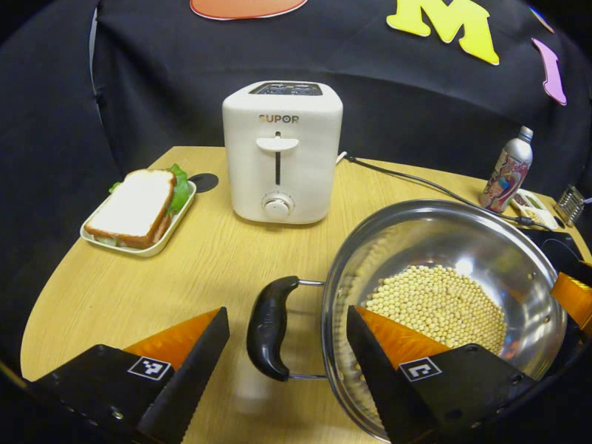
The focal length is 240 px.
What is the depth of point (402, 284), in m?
0.21
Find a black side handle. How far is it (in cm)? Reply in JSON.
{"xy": [268, 316], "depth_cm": 12.7}
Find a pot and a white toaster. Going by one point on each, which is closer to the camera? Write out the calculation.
Pot: at (422, 231), depth ≈ 21.0 cm
White toaster: at (281, 113), depth ≈ 18.7 cm
Comparison: 18.7 < 21.0
Closer: white toaster
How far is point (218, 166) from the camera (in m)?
0.38
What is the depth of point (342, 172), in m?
0.38
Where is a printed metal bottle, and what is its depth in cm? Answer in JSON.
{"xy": [497, 196], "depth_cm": 30.2}
